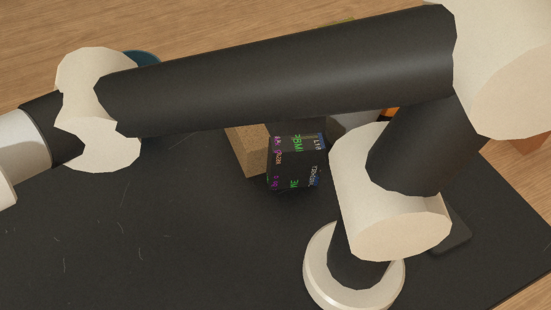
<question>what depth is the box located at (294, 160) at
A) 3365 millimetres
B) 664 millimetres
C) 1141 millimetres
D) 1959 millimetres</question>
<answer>B) 664 millimetres</answer>
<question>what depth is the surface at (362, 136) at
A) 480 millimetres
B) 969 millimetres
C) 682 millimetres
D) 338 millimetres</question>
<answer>A) 480 millimetres</answer>
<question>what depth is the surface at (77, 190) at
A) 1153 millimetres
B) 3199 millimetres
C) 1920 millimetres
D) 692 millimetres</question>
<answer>D) 692 millimetres</answer>
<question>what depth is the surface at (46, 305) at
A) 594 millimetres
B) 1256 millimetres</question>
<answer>A) 594 millimetres</answer>
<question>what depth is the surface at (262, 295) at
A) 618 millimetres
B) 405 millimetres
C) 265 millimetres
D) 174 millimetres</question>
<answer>A) 618 millimetres</answer>
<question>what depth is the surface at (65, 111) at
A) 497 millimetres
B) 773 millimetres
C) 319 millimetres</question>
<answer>A) 497 millimetres</answer>
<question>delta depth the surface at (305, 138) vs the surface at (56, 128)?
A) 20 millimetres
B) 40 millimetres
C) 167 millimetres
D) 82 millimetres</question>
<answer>C) 167 millimetres</answer>
